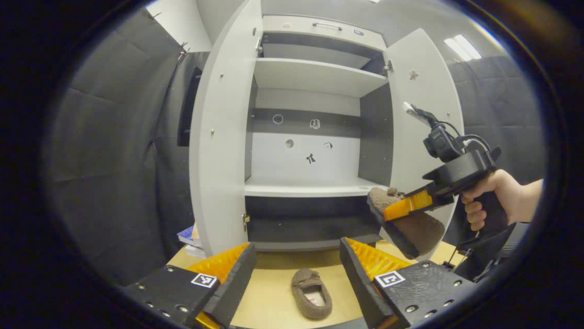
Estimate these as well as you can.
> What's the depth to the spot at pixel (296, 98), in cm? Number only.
66.3
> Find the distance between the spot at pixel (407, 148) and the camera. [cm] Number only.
40.9
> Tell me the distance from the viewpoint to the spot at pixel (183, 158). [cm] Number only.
83.5
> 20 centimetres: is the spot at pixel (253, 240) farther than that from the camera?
Yes.
